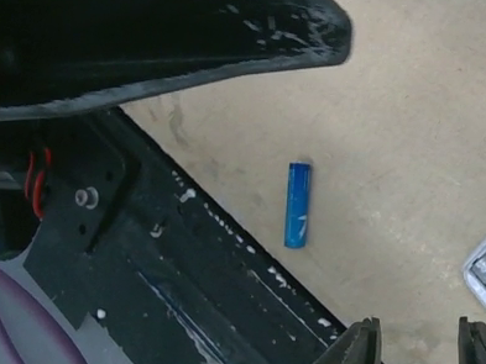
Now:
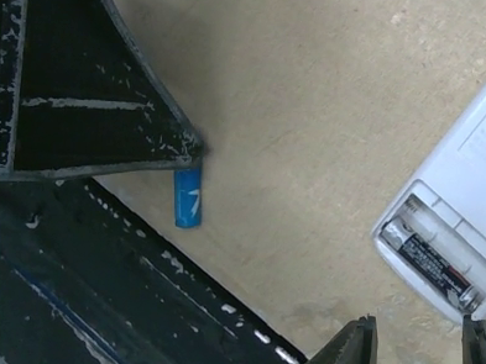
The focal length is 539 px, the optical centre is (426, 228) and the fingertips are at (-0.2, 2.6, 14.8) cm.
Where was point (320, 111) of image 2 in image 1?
[420, 155]
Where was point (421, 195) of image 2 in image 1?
out of view
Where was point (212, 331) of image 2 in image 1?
[307, 340]
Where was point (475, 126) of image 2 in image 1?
out of view
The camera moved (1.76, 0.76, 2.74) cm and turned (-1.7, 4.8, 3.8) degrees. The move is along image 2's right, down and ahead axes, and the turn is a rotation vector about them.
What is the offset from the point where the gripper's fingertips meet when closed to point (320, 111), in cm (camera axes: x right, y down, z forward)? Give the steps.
Match in image 1: (420, 155)
Lens distortion: small
Corrected for the turn = (420, 155) rotated by (1.7, -4.8, -3.8) degrees = (369, 140)
Shift in x = 369 - 320 = 49 px
Pixels from centre = 369 - 426 = -57 px
Depth = (focal length * move right - pixels from centre * move ahead) / shift = (539 * 1.76 - (-57) * 2.74) / 49 = (948.64 - (-156.18)) / 49 = 1104.82 / 49 = 22.5 cm
Right of the camera = (x - centre x) * depth / focal length = (320 - 426) * 22.5 / 539 = -4.4 cm
Down from the camera = (y - centre y) * depth / focal length = (111 - 228) * 22.5 / 539 = -4.9 cm
From the fingertips = (right, down, depth) - fingertips = (-4.4, -4.9, 22.5) - (-0.2, 2.6, 14.8) = (-4.2, -7.5, 7.7) cm
If I closed now, would that point be between the fingertips? no
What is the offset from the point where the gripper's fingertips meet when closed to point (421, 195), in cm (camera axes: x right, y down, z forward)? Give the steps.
Match in image 1: out of view, so can't triangulate
Depth by eye ≈ 19.3 cm
Right of the camera = (x - centre x) * depth / focal length = (421 - 426) * 19.3 / 539 = -0.2 cm
Down from the camera = (y - centre y) * depth / focal length = (195 - 228) * 19.3 / 539 = -1.2 cm
From the fingertips = (right, down, depth) - fingertips = (-0.2, -1.2, 19.3) - (-0.2, 2.6, 14.8) = (0.0, -3.8, 4.5) cm
If I closed now, would that point be between the fingertips? no
